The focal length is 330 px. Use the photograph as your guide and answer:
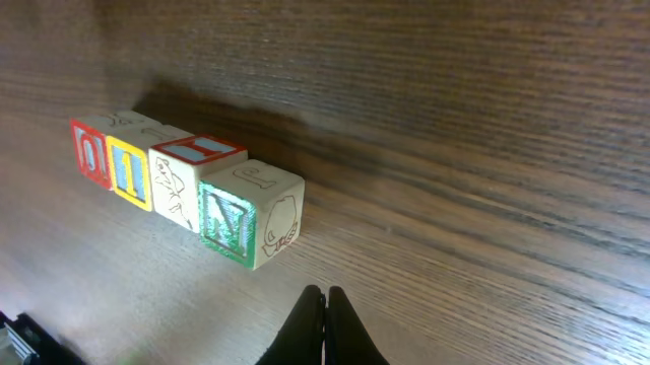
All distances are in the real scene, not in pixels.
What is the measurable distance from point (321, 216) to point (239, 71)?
2.79 inches

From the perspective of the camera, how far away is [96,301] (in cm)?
30.4

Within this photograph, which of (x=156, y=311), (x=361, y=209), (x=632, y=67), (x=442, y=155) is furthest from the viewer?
(x=156, y=311)

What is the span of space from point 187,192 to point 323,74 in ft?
0.221

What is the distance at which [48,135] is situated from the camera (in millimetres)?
253

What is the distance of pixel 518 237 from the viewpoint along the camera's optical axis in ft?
0.336

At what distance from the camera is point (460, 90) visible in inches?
3.88

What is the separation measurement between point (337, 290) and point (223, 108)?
0.101 metres

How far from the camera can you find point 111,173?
150 mm

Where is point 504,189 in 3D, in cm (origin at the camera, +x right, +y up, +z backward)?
(5.6, -0.2, -10.0)

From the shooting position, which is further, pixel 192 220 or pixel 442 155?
pixel 192 220

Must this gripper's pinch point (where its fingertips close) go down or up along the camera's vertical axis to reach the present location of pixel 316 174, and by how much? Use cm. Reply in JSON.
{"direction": "up", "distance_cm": 3.7}

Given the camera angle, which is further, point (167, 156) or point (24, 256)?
point (24, 256)

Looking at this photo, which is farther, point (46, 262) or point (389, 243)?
point (46, 262)

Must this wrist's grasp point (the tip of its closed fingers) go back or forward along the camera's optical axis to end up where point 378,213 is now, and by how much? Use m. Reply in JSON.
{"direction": "forward", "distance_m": 0.030}

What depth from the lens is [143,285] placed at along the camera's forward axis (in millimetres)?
244

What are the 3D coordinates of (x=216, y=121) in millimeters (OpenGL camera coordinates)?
(-49, 28, -155)

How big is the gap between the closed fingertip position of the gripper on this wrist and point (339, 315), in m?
0.023

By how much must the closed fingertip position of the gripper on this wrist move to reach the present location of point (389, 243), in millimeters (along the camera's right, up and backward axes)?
(26, 11, -31)

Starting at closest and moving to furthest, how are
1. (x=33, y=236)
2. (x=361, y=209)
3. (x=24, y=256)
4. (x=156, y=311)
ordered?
(x=361, y=209), (x=156, y=311), (x=33, y=236), (x=24, y=256)

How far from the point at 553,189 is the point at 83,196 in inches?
11.64

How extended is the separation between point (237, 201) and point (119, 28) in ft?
0.429

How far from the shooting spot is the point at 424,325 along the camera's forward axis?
0.129 m

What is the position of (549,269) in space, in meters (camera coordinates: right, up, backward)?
(0.070, -0.027, -0.100)

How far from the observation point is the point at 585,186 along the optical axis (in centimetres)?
9.0

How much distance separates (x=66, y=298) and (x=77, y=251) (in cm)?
10.0

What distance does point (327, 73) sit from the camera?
11.9 centimetres
